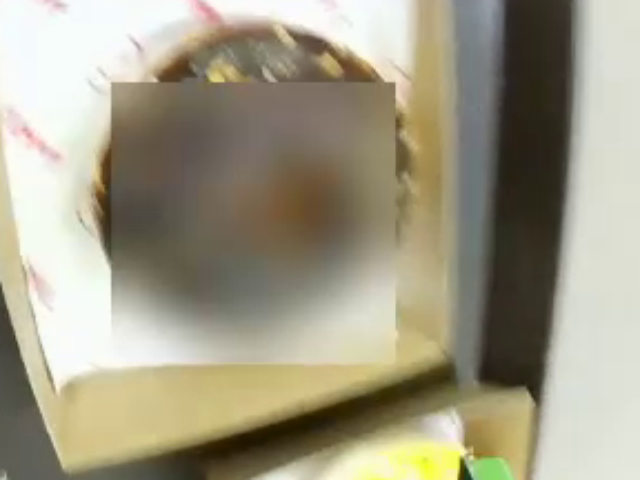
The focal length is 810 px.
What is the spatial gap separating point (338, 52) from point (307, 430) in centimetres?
13.8

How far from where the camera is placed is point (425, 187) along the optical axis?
26.0cm

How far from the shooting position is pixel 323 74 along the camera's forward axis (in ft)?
0.761

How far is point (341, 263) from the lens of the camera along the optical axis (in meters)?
0.251

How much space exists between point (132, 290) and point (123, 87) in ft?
0.199

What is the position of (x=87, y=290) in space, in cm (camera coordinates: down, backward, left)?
(1.5, -23.0, 6.8)

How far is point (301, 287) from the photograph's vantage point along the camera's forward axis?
0.819 ft

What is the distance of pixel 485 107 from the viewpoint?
28.3cm

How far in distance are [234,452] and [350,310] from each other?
0.241ft

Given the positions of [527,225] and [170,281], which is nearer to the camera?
[170,281]

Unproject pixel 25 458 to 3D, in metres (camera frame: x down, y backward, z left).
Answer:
(0.076, -0.256, 0.100)

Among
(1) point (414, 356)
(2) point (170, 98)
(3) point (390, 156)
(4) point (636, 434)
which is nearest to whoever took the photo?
(2) point (170, 98)

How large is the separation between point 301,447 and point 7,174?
0.140m

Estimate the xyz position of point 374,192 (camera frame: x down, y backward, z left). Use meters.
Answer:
(-0.015, -0.246, -0.017)

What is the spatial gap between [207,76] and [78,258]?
6.5 cm

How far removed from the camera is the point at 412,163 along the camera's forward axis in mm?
255

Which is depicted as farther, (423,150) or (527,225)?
(527,225)

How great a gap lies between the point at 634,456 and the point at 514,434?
146 millimetres

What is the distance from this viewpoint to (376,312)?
0.858 ft

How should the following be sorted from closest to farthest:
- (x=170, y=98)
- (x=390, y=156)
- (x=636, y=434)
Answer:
(x=170, y=98) < (x=390, y=156) < (x=636, y=434)

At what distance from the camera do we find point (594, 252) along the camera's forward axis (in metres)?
0.338

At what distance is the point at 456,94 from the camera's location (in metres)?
0.276

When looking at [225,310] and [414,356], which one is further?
[414,356]
